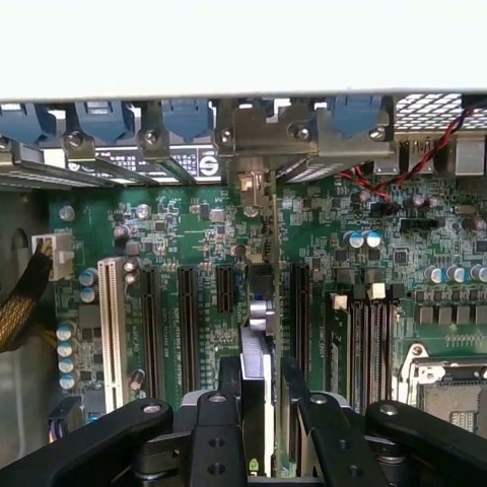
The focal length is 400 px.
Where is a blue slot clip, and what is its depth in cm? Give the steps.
Location: (189, 117)
Edge pixels: (163, 121), (214, 121)
Size in pixels = 214 - 163 = 51 px
Real size ~ 1.3 cm
Distance = focal length * real size / size in pixels = 400 * 1.3 / 51 = 10.2 cm
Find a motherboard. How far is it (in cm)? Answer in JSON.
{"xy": [199, 217], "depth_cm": 21.8}
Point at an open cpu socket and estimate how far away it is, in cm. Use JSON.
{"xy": [467, 392], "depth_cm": 22.5}
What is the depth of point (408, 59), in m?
0.065
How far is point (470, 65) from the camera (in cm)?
6.5
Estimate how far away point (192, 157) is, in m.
0.215
